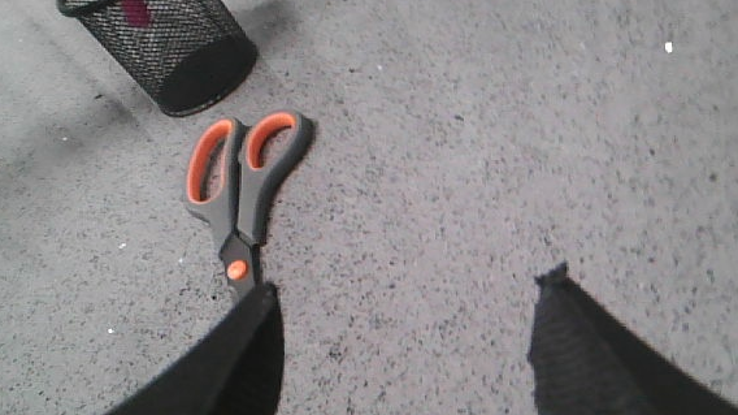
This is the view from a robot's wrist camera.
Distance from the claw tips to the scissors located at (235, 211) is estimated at 25 centimeters.
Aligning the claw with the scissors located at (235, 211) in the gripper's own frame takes 9 centimeters left and 8 centimeters down.
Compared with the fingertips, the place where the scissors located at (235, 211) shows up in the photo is higher.
